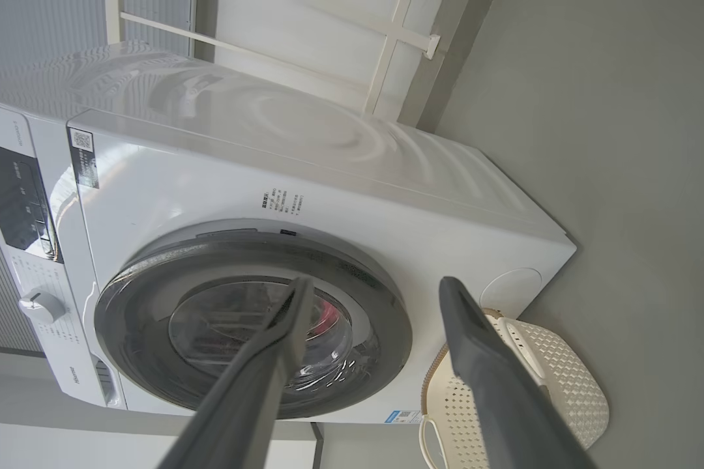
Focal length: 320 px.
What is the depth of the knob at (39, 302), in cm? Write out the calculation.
Actual size ≈ 5.2 cm
Edges: (31, 292), (54, 321)
Size in pixels = √((54 - 31)² + (321 - 292)²) = 37 px
Distance from the camera = focal length · actual size / size in pixels = 320 · 5.2 / 37 = 45.0 cm
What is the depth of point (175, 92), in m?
0.466
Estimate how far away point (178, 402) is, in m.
0.579
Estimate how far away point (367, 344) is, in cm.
55.8
